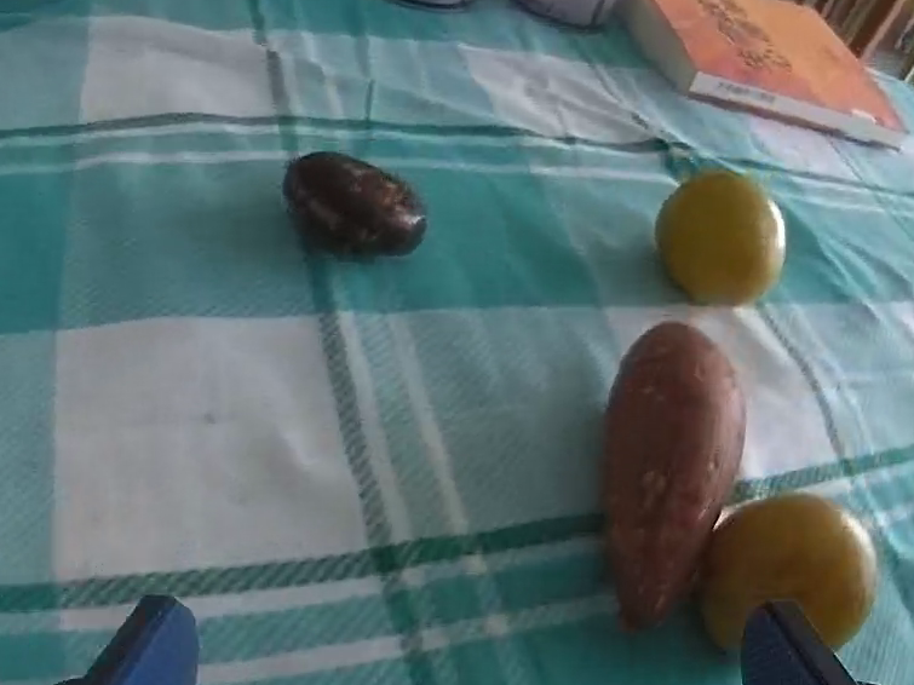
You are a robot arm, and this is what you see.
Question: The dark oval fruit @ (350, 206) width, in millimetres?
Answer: Around 31mm.

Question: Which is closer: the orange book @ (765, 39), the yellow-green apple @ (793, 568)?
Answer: The yellow-green apple.

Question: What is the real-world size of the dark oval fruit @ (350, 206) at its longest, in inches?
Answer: Around 1.8in.

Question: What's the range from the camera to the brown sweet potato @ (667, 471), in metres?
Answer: Around 0.183m.

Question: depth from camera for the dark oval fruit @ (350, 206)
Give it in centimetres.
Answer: Around 21.5cm.

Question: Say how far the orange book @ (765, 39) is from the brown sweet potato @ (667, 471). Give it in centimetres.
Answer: Around 37.8cm.

